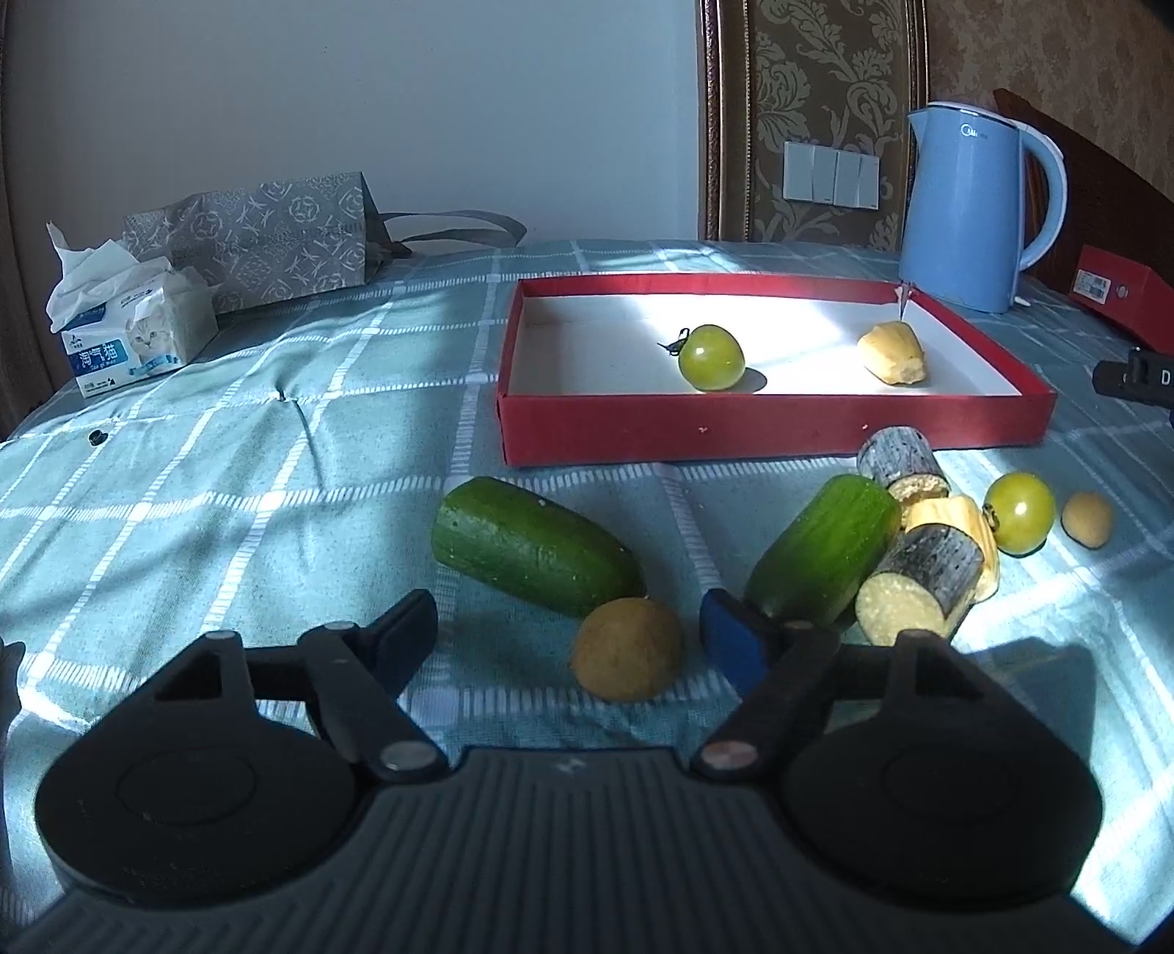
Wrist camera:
Could you estimate the x, y, z coordinates of the cucumber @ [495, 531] relative to the camera? I'd like them in centimetres, and the axes are x right, y up, z forward.
[-2.4, -2.0, 16.9]
